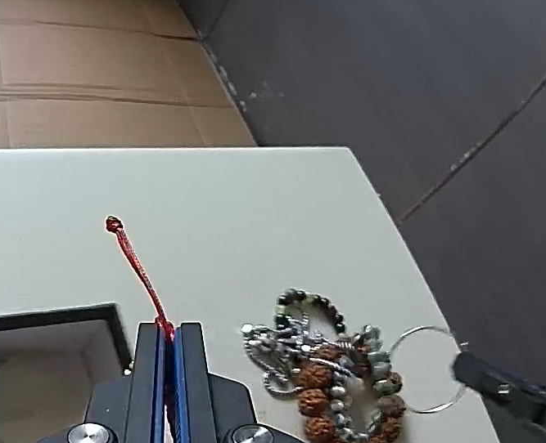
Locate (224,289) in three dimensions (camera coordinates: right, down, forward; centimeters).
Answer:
(-3.1, 4.5, 33.0)

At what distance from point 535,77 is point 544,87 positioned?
20 mm

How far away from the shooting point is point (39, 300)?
10.07 inches

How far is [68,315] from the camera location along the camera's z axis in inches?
8.05

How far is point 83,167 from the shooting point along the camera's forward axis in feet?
1.060

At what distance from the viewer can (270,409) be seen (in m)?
0.297

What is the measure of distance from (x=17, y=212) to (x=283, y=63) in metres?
0.888

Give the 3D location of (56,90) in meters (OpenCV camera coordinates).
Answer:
(-0.443, -0.275, 0.952)

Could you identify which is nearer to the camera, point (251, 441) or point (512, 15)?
point (251, 441)

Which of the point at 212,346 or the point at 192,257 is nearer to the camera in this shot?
the point at 212,346

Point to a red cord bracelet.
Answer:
[133,261]

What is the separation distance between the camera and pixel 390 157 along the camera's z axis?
88.5cm

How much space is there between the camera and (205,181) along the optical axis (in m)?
0.375

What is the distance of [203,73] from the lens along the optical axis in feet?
4.055

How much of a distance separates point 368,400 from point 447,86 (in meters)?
0.608

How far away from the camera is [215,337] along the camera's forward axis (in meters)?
0.306

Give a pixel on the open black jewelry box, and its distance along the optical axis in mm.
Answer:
(6, 322), 186 mm

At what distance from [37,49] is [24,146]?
0.994ft

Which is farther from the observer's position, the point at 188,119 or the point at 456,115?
the point at 188,119
